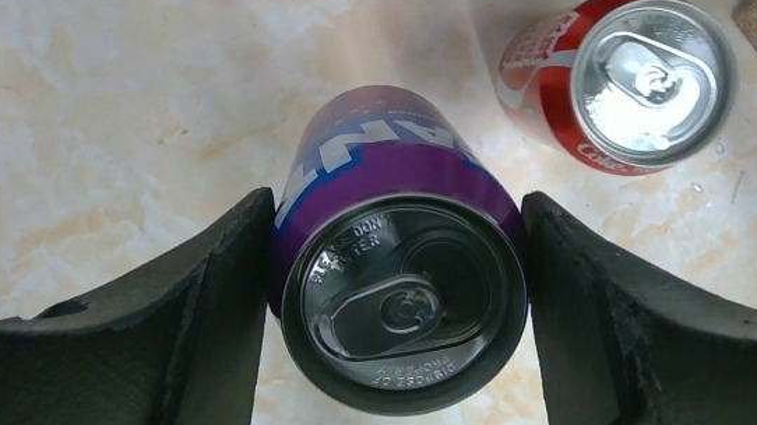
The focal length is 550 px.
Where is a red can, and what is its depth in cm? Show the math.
Pixel: (623, 80)
Edges: (582, 4), (658, 169)
Apparent size = √((658 − 582)² + (169 − 4)²) = 182 px
Physical size ≈ 6.0 cm
Distance from the camera = focal length × physical size / apparent size = 550 × 6.0 / 182 = 18.1 cm
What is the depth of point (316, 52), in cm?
28.6
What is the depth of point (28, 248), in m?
0.298
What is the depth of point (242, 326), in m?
0.108
